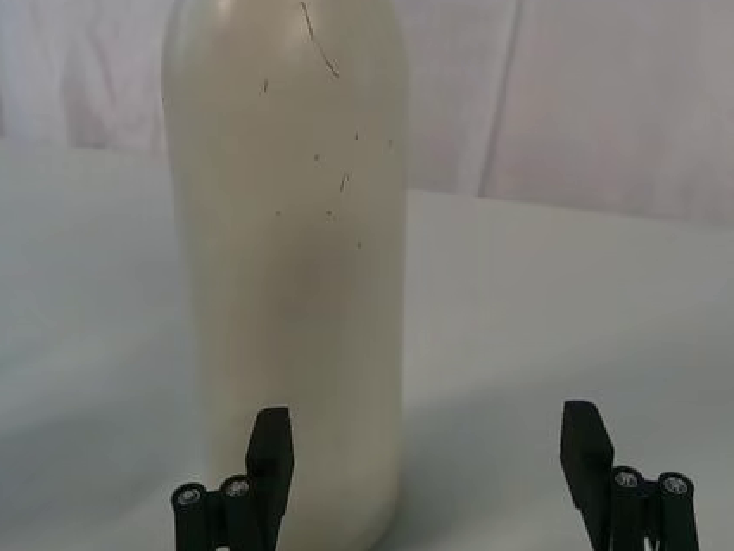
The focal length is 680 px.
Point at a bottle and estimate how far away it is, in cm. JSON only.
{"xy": [285, 61], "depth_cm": 15.5}
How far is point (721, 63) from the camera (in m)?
0.50
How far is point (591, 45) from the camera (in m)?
0.51
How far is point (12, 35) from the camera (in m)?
0.66
